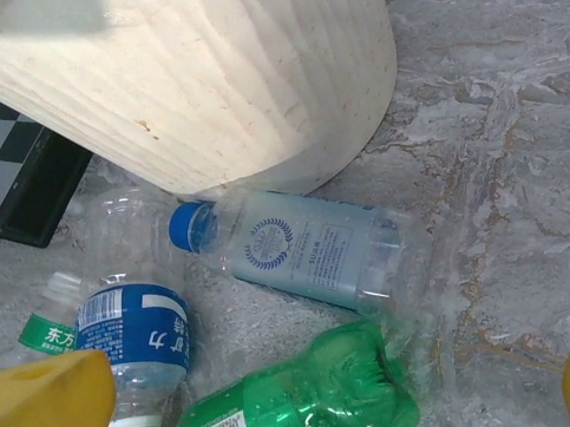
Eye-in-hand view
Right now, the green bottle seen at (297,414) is 0.132 m from the gripper tips.
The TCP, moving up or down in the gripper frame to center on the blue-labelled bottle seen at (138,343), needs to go 0.110 m down.
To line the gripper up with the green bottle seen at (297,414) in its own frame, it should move 0.017 m left and 0.106 m down.
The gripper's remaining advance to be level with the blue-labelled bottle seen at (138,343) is 0.125 m.
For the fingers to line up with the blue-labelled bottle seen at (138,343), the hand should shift 0.109 m left.
